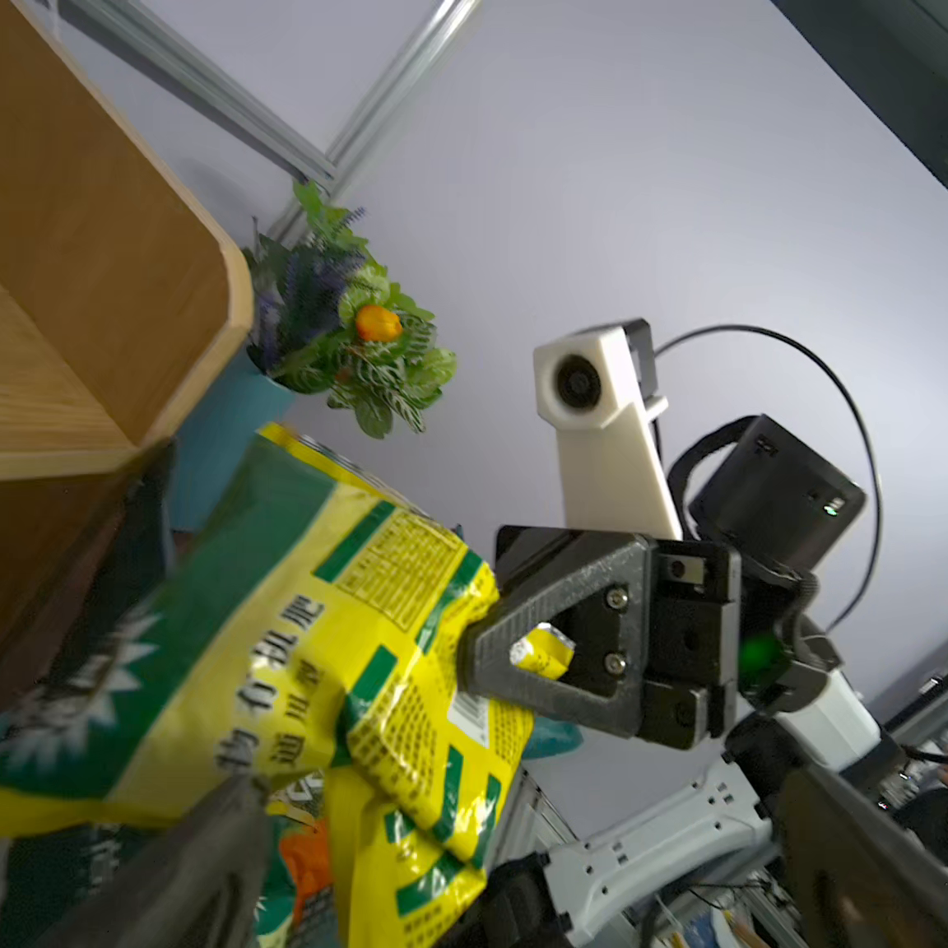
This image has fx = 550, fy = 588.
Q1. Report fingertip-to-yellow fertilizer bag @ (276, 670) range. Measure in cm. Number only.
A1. 6.0

